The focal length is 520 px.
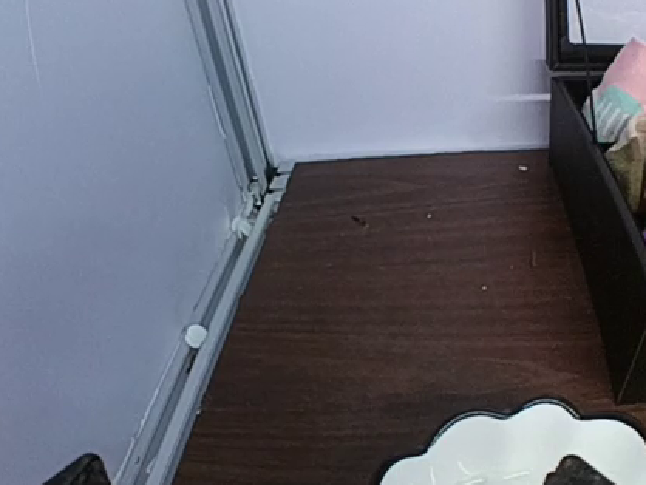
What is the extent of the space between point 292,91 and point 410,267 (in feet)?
0.72

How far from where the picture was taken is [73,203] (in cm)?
27.2

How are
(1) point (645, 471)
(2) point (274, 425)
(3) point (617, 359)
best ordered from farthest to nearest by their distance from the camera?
(2) point (274, 425), (3) point (617, 359), (1) point (645, 471)

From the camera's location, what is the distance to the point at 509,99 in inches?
16.86

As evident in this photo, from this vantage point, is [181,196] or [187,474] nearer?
[187,474]

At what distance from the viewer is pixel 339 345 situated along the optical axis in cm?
29.9

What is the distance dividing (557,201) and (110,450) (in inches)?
13.81

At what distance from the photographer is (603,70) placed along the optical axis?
353 mm

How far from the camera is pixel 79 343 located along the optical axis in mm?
270

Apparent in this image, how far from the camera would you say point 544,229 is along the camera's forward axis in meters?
0.34

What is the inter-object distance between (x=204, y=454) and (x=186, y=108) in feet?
0.88

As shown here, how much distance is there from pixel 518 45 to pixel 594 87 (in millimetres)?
77

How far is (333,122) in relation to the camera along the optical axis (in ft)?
1.57

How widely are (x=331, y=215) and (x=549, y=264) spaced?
169mm

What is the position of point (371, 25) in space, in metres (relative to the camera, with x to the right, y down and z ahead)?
(0.041, -0.182, 0.411)

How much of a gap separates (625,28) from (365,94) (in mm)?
236

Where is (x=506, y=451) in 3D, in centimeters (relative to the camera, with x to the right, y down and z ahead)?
(7.5, 8.7, 19.5)

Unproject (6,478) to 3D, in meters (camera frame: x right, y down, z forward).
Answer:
(-0.151, 0.114, 0.202)

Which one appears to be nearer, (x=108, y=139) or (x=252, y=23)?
(x=108, y=139)

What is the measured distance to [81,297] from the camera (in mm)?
275

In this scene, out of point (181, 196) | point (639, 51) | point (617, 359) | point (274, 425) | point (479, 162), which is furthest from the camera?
point (479, 162)

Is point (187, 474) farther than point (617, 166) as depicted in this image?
No

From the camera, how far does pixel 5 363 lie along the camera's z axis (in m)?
0.21
